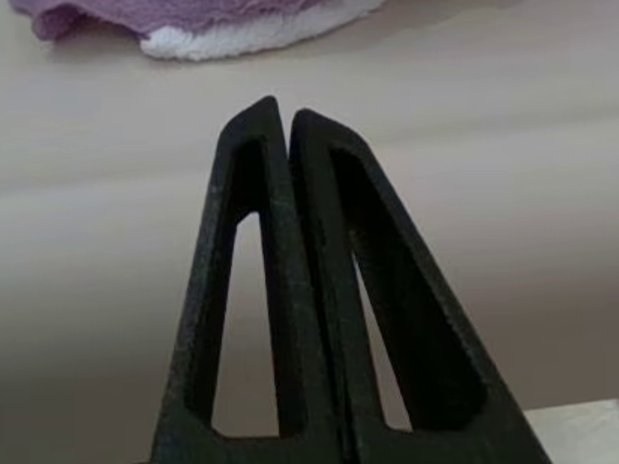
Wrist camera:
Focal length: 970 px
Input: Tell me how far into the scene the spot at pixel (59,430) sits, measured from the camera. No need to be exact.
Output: Looks like 21cm.
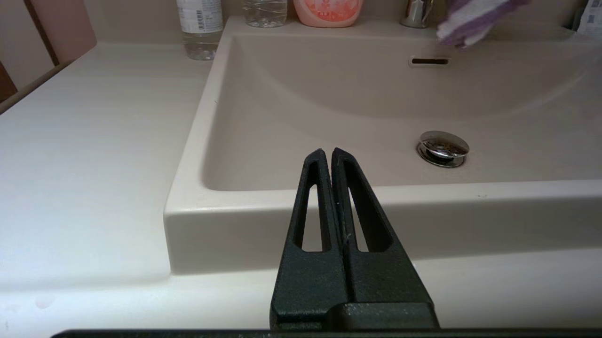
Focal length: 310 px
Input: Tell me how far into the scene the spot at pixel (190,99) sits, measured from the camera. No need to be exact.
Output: Looks like 36cm.
